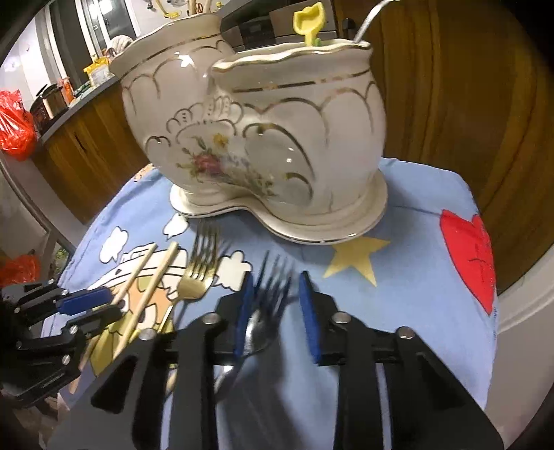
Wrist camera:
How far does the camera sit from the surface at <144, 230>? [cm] 19.3 centimetres
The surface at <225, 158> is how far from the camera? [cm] 10.7 centimetres
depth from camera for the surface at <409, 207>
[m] 0.141 metres
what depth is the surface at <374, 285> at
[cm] 11.5 centimetres
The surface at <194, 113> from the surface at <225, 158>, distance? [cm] 3.1 centimetres
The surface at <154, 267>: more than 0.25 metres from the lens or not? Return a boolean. false
